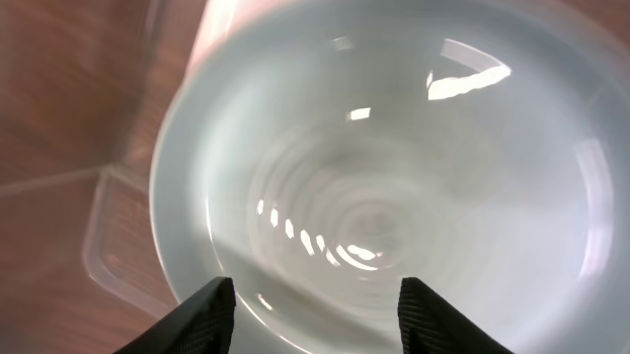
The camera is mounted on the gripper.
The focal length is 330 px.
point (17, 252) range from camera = 8.3 inches
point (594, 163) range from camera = 5.2 inches
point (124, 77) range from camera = 6.4 inches
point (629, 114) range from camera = 5.0 inches
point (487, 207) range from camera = 5.6 inches
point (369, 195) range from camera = 5.9 inches
